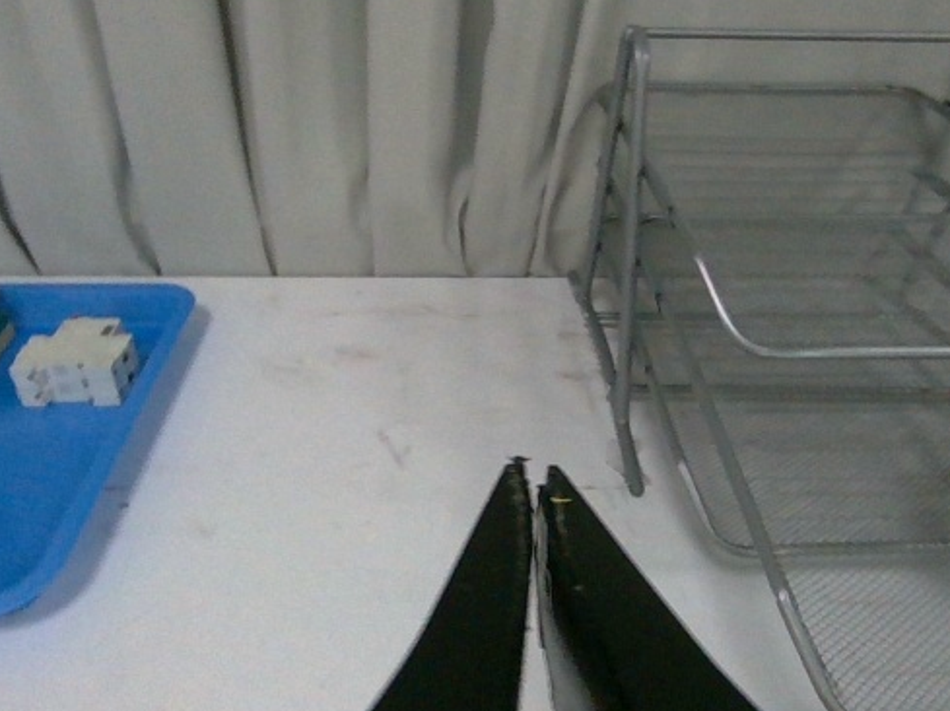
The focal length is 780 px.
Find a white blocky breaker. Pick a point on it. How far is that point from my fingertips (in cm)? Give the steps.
Where the fingertips would meet: pixel (518, 464), depth ≈ 10.2 cm
White blocky breaker: pixel (86, 362), depth ≈ 55.5 cm
Forward = object depth - fingertip depth = 55.5 - 10.2 = 45.3 cm
Right of the fingertips ≈ -27.0 cm
Down from the fingertips ≈ 2.3 cm
Distance = √(forward² + right² + down²) = √(45.3² + (-27.0)² + 2.3²) = 52.8 cm
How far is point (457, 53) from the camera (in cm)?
59.7
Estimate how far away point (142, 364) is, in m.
0.601
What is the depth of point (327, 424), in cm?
55.9
